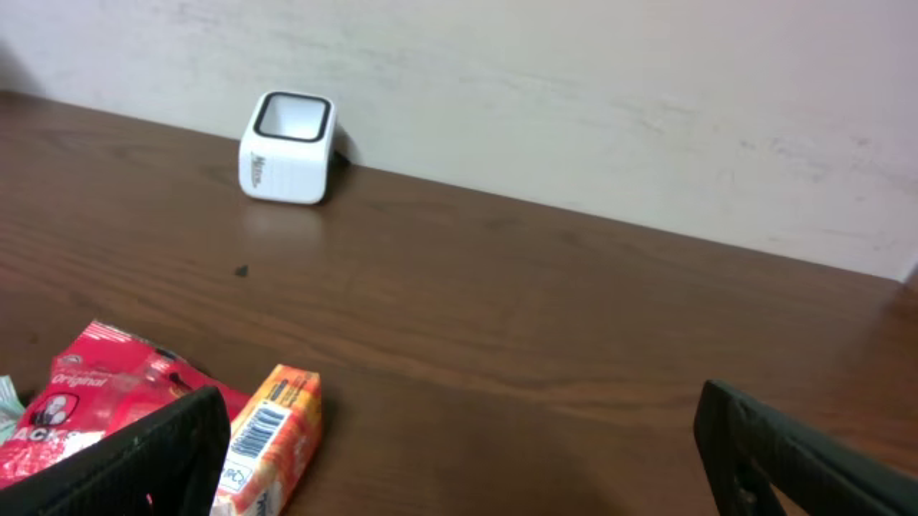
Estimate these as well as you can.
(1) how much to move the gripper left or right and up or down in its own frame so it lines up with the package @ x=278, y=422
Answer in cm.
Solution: 8.2cm left, 8.8cm down
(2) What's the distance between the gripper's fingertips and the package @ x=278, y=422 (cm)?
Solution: 15.0cm
